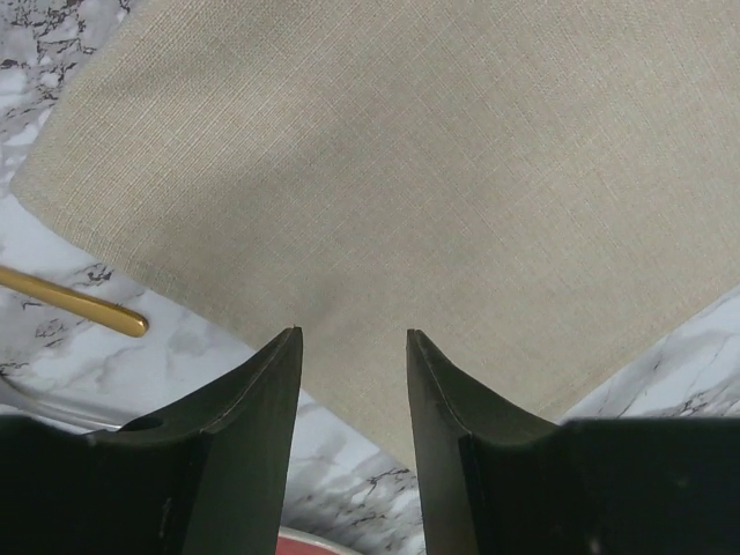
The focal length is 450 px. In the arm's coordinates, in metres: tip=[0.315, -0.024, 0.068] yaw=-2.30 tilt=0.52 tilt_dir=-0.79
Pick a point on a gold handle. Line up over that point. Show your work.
Gold handle: pixel (109, 315)
Spot straight below the gripper: (354, 286)
Gap right in the image ≈ -0.104 m
Gap up in the image ≈ -0.010 m
Image right, in the arm's axes = (cos(yaw), sin(yaw)) = (cos(-2.30), sin(-2.30)) = (-0.666, -0.746)
Image up, in the arm's axes = (-sin(yaw), cos(yaw)) = (0.746, -0.666)
Move = gap right × image right + gap up × image up = -0.104 × (-0.666, -0.746) + (-0.010) × (0.746, -0.666) = (0.062, 0.084) m
New position = tip + move = (0.315, -0.024) + (0.062, 0.084) = (0.377, 0.060) m
Length of the move = √(0.062² + 0.084²) = 0.104 m
Already lined up (within 0.02 m)? 0.104 ≥ 0.02, so no
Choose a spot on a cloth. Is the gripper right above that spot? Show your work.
Cloth: pixel (502, 178)
Spot straight below the gripper: (354, 286)
Gap right in the image ≈ 0.060 m
Gap up in the image ≈ 0.045 m
Image right, in the arm's axes = (cos(yaw), sin(yaw)) = (cos(-2.30), sin(-2.30)) = (-0.666, -0.746)
Image up, in the arm's axes = (-sin(yaw), cos(yaw)) = (0.746, -0.666)
Move = gap right × image right + gap up × image up = 0.060 × (-0.666, -0.746) + 0.045 × (0.746, -0.666) = (-0.006, -0.075) m
New position = tip + move = (0.315, -0.024) + (-0.006, -0.075) = (0.309, -0.099) m
Length of the move = √((-0.006)² + (-0.075)²) = 0.075 m
Lined up (within 0.02 m)? 0.075 ≥ 0.02, so no
